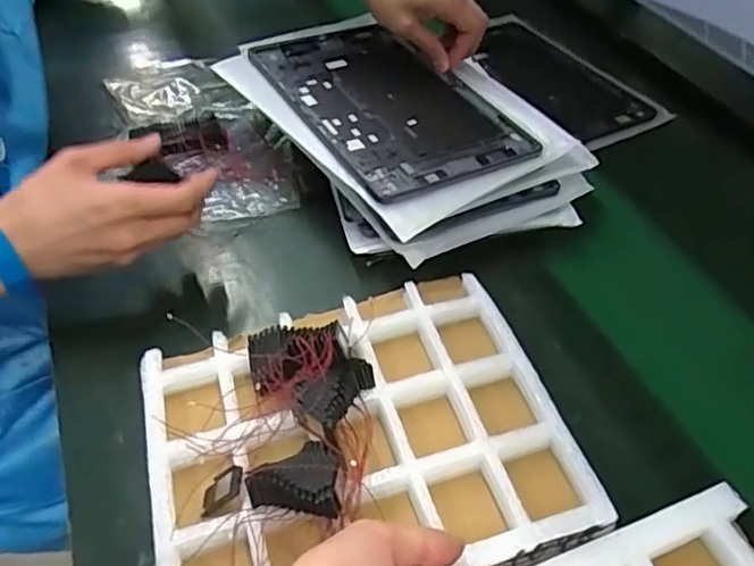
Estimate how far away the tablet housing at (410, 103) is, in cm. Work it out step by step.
Opposite edges: (249, 50), (541, 149)
Physical span ≈ 29.0 cm
Apparent span = √((541 - 249)² + (149 - 50)²) = 308 px
Focal length ≈ 660 px
Depth = focal length · physical span / apparent span = 660 · 29.0 / 308 = 62.1 cm
